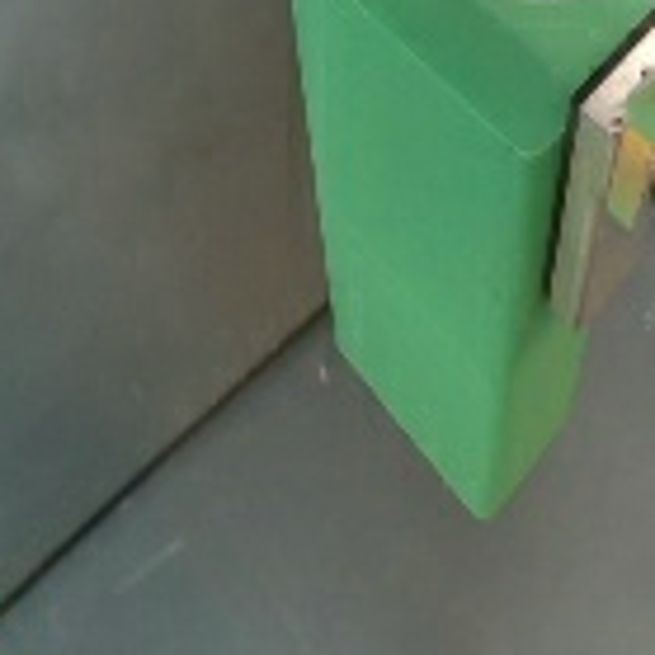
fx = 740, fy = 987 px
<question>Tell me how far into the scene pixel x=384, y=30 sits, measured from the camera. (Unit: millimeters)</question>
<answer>117 mm.</answer>
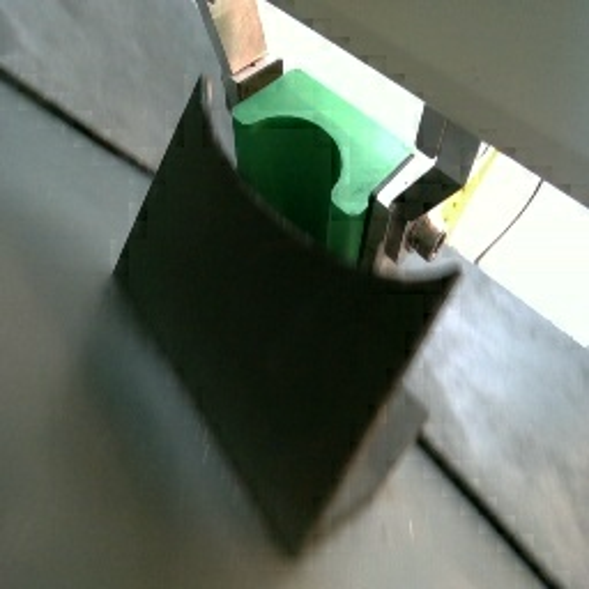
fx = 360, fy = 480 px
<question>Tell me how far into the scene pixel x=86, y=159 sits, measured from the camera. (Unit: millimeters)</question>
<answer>268 mm.</answer>
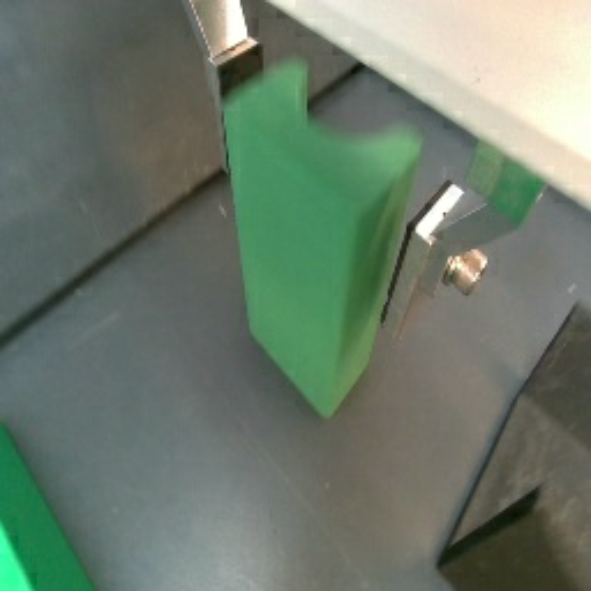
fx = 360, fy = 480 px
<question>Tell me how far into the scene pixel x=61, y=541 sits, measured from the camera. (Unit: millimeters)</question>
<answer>144 mm.</answer>
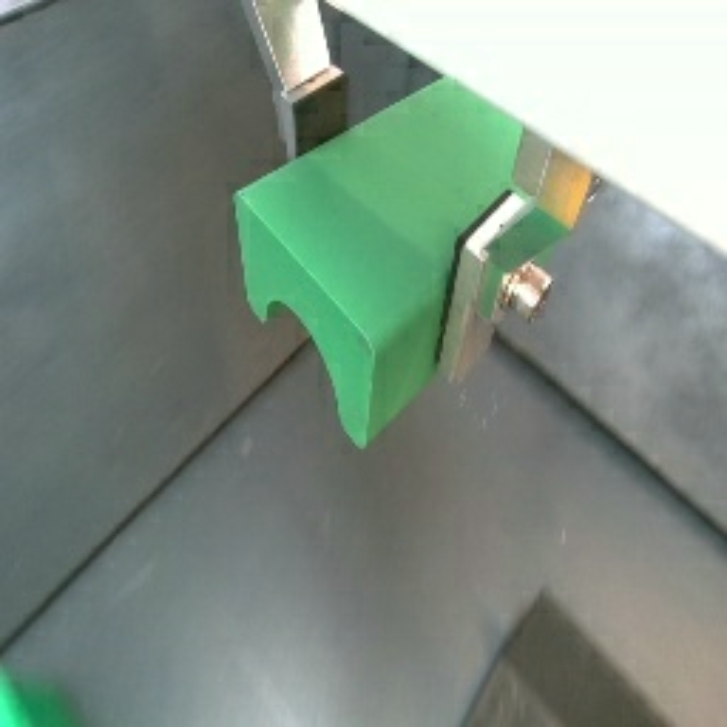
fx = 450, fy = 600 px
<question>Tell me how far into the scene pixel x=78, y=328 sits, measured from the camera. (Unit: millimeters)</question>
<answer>260 mm.</answer>
